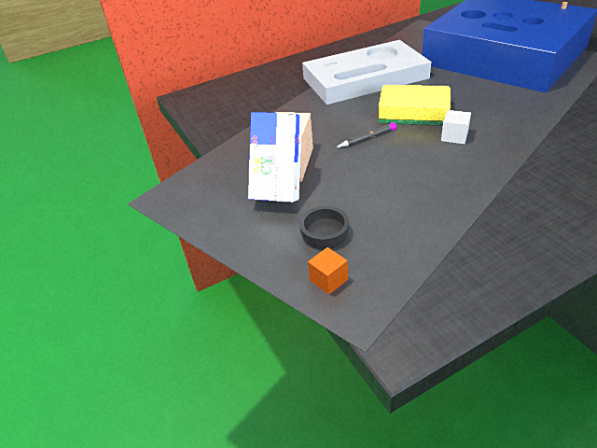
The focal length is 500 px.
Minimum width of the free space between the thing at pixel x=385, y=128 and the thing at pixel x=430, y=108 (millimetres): 9
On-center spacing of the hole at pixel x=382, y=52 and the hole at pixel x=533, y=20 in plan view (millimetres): 229
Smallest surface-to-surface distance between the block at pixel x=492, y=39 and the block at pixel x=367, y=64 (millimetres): 15
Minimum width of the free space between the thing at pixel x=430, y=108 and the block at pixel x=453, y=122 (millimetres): 10
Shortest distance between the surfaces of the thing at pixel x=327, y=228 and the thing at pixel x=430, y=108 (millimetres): 207
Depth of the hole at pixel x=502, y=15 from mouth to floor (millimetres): 5
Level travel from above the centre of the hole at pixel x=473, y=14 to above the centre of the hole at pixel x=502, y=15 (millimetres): 45
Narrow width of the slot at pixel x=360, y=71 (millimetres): 25
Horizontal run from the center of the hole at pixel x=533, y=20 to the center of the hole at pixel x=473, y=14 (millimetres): 92
